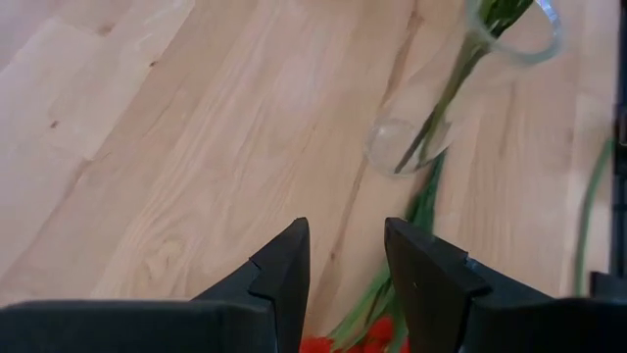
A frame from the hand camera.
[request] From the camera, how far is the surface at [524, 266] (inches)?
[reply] That's 10.4 inches.
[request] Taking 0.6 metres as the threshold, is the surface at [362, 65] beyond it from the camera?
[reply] nope
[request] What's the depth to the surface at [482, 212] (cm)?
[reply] Close to 27.1 centimetres.
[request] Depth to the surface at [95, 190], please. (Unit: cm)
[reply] 22.7 centimetres or so.
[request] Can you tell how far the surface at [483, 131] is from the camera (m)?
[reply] Depth: 0.295 metres.
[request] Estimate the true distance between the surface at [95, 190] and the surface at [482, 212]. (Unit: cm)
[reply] Close to 30.6 centimetres.
